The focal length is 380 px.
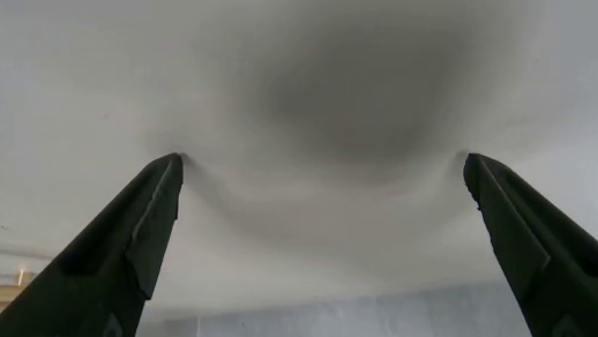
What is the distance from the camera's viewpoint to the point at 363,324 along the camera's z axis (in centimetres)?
72.4

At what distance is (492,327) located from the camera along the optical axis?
24.01 inches

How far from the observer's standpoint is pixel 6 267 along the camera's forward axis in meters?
0.287

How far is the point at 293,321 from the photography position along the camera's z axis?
2.614ft

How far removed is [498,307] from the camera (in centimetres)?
61.5

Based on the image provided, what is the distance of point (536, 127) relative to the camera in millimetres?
144

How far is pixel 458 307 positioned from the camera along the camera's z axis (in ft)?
2.119

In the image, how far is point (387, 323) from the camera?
70.1 centimetres
